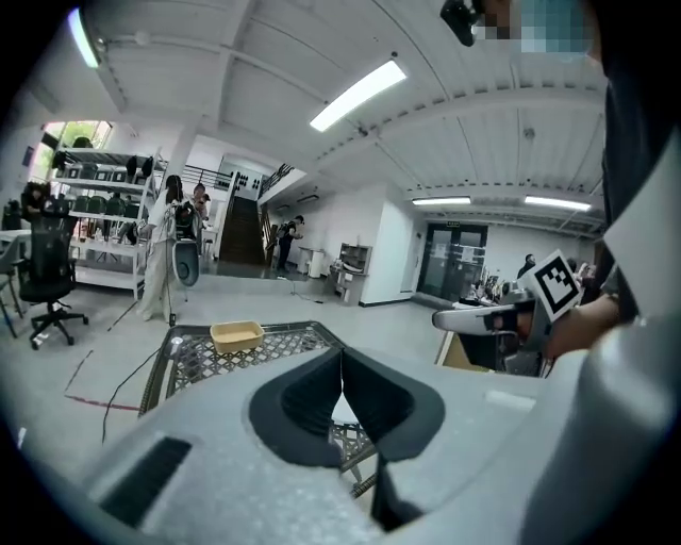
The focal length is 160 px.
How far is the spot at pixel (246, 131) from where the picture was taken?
approx. 2054 millimetres
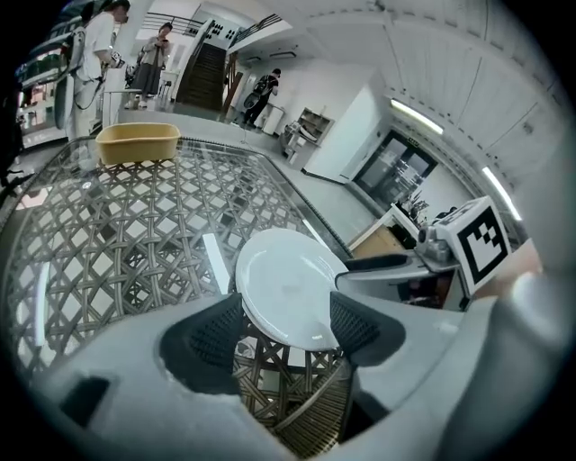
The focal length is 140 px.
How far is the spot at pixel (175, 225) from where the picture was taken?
approx. 149 millimetres
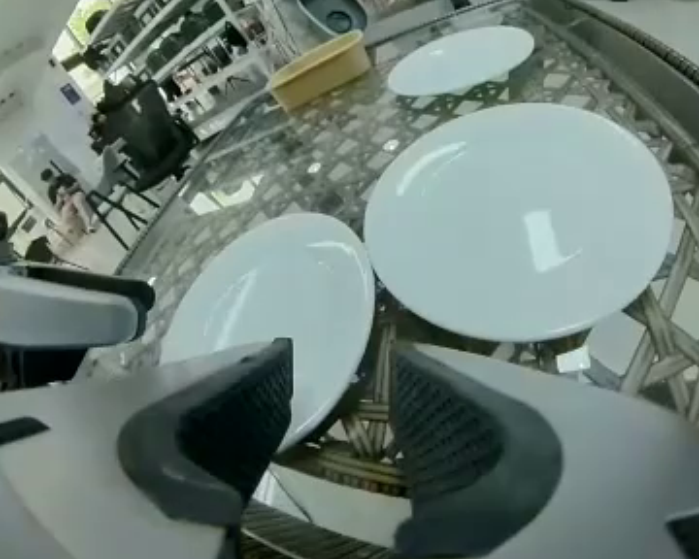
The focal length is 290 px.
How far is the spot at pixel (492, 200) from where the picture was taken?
approx. 150 millimetres
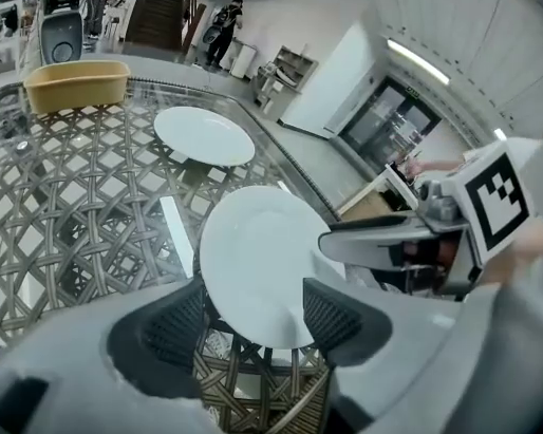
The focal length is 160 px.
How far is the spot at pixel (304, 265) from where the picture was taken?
approx. 142 millimetres
